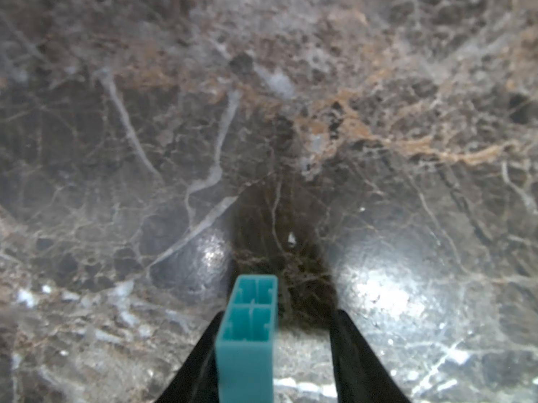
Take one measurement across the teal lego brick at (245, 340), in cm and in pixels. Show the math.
Real span: about 1.6 cm
Opposite edges: (216, 339), (274, 342)
Apparent span = sqrt((274 - 216)^2 + (342 - 339)^2) = 58 px
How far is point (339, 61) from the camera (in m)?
0.08
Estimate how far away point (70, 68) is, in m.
0.08
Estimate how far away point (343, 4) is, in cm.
7.6
